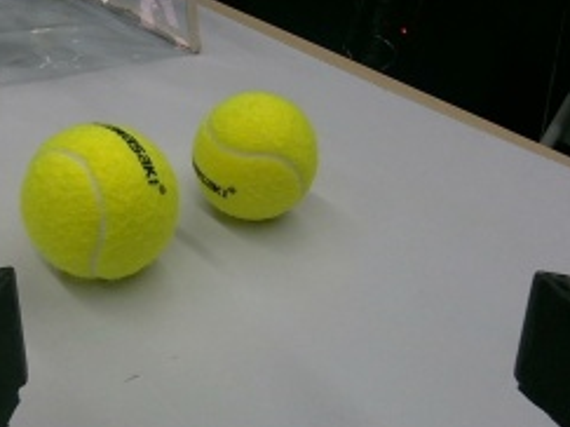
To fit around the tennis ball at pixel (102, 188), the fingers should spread 61 millimetres.
